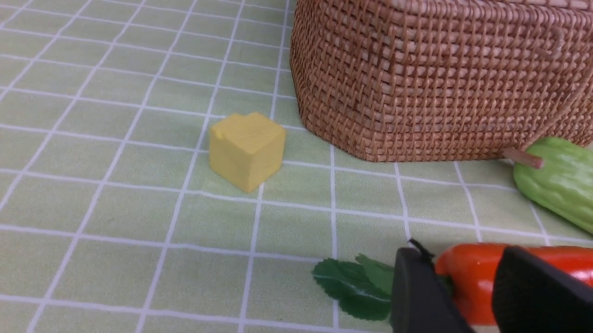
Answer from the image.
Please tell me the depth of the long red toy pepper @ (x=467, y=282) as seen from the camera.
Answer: 20.3 cm
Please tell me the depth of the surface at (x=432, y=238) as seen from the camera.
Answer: 26.4 cm
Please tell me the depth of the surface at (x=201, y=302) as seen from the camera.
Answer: 21.1 cm
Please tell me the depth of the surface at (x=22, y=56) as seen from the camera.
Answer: 32.7 cm
